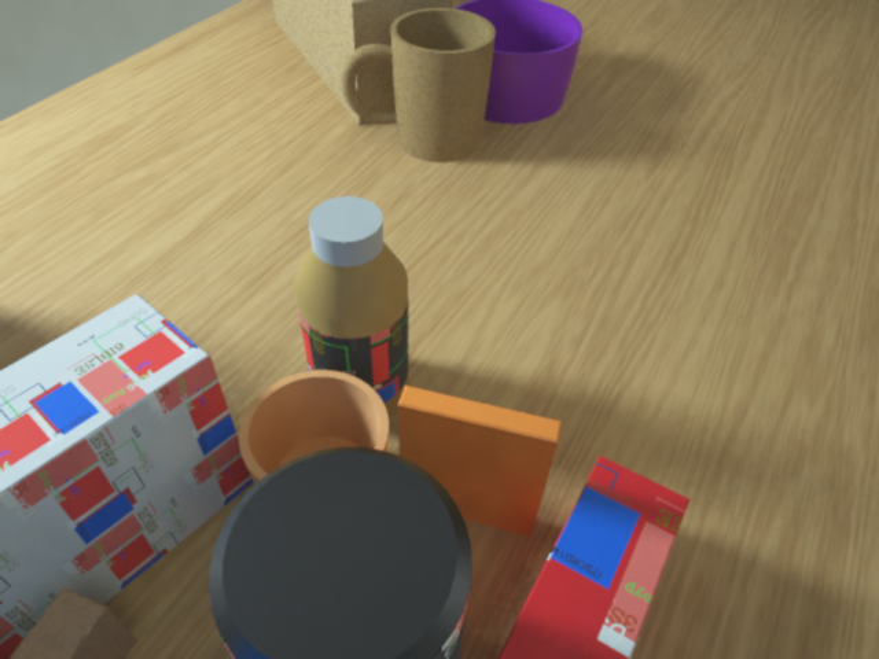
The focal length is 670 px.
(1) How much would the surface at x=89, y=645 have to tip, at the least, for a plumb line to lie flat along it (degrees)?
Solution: 0 degrees
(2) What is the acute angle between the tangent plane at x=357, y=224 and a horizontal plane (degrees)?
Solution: 0 degrees
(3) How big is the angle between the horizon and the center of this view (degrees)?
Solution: 47 degrees
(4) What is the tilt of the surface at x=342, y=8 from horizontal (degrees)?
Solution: 90 degrees
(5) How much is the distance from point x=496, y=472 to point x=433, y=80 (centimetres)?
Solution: 29.1 cm
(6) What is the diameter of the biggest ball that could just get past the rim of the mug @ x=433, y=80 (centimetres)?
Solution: 6.5 cm
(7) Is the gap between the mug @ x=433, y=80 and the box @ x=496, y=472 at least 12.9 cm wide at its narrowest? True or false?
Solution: true
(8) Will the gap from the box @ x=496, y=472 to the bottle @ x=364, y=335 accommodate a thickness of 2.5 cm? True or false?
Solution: true
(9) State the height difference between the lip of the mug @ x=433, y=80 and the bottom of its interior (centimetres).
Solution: 8.2 cm
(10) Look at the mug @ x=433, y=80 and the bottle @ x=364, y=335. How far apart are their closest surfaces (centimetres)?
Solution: 18.8 cm
